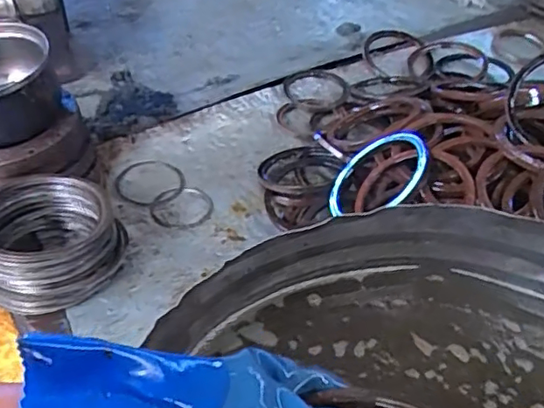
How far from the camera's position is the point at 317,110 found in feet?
4.463

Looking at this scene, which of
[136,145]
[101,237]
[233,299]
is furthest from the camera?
[136,145]

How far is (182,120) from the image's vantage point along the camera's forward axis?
1.321 meters

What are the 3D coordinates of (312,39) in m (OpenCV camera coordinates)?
(0.120, -0.484, 1.742)

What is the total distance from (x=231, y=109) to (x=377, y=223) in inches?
32.11

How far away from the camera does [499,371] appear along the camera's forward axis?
55.8 cm

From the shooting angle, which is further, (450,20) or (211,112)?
(450,20)

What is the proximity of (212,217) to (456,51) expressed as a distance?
866 mm

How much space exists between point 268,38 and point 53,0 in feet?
1.993

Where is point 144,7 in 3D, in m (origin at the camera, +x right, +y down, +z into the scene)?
(-0.426, -0.657, 1.969)

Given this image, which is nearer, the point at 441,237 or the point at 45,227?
the point at 441,237

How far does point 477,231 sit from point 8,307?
2.338ft

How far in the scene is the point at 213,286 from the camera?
0.534 metres

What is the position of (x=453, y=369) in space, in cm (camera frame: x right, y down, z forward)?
(17.4, 15.8, 55.8)

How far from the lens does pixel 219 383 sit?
32.7 centimetres

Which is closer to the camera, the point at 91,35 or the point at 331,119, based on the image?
the point at 331,119

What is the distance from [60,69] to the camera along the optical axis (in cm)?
149.7

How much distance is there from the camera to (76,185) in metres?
1.014

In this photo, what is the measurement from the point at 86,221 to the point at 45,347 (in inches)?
30.58

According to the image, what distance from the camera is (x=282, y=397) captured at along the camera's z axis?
0.334 m

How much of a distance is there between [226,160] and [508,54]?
986 millimetres

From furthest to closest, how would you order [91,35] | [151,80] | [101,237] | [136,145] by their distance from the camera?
[91,35] → [151,80] → [136,145] → [101,237]

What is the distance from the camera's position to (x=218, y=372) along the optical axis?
331 mm
